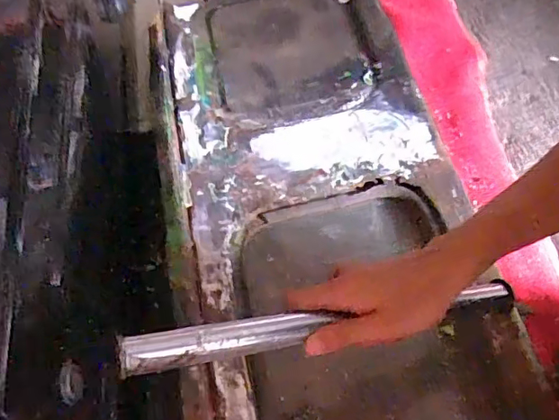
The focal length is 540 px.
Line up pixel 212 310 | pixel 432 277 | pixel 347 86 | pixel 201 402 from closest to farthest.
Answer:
1. pixel 432 277
2. pixel 201 402
3. pixel 212 310
4. pixel 347 86

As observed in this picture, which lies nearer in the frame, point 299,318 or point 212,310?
point 299,318

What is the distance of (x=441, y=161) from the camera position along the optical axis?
71.0cm

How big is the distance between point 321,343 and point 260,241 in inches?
11.97

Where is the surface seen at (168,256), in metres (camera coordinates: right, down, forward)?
(-0.136, 0.057, 0.681)

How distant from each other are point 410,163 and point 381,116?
89 millimetres

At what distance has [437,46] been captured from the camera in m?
0.896

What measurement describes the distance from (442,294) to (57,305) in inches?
19.20

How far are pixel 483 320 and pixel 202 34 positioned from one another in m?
0.618

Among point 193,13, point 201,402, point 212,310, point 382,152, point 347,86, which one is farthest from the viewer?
point 193,13

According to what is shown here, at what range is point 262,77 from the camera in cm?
84.2

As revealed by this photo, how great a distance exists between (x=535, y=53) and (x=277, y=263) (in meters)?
1.454

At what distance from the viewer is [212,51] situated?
87.9cm

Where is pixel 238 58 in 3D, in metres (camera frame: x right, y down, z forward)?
(-0.066, -0.241, 0.871)

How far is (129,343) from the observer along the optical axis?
0.365 meters

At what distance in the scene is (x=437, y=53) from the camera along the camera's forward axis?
35.06 inches

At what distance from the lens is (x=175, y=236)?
70.2 cm

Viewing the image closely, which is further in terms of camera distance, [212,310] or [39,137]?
[39,137]

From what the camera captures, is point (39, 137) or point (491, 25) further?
point (491, 25)

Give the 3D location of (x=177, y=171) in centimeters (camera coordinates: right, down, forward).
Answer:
(-13.8, -5.2, 74.9)

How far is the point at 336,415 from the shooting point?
0.588m

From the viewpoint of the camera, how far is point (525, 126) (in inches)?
62.92

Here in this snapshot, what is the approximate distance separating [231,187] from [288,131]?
0.121m
